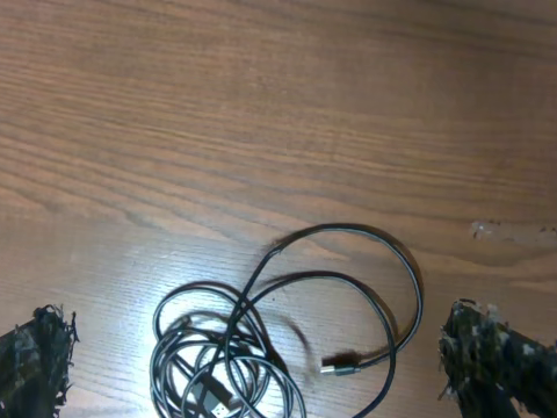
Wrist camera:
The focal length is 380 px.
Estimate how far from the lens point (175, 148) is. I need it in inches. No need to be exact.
about 13in

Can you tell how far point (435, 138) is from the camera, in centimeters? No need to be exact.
about 33cm

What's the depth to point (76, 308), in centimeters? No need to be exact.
about 35cm

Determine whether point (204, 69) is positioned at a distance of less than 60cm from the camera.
yes

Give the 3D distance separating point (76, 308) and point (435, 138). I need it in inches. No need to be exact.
about 14in

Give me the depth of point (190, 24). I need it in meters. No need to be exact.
about 0.32m

